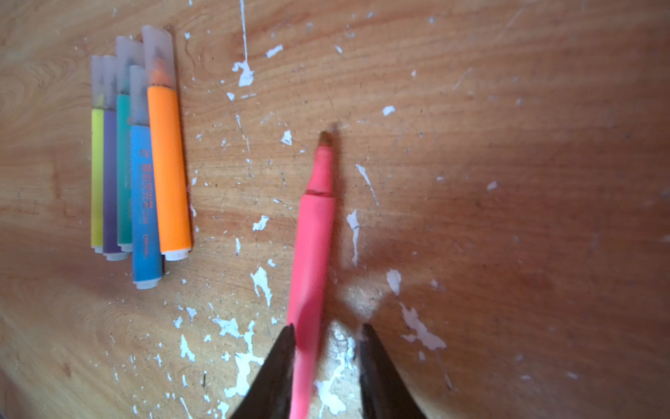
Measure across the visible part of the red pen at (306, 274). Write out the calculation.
Real size ≈ 1.5 cm
Edges: (292, 273), (326, 277)
Apparent size = √((326 - 292)² + (277 - 273)²) = 34 px
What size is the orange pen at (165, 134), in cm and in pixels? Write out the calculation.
Real size ≈ 13.4 cm
Edges: (155, 28), (177, 260)
Apparent size = √((177 - 155)² + (260 - 28)²) = 233 px
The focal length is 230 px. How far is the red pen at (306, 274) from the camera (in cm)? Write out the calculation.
Distance from the camera = focal length · real size / apparent size = 230 · 1.5 / 34 = 10.1 cm
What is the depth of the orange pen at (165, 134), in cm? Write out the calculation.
Distance from the camera = focal length · real size / apparent size = 230 · 13.4 / 233 = 13.2 cm
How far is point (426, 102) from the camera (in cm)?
9.2
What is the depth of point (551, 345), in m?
0.077
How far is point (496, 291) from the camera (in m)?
0.083
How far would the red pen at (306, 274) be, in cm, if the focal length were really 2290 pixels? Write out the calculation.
Distance from the camera = focal length · real size / apparent size = 2290 · 1.5 / 34 = 101.0 cm
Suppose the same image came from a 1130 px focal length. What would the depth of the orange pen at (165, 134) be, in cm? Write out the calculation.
Distance from the camera = focal length · real size / apparent size = 1130 · 13.4 / 233 = 65.0 cm
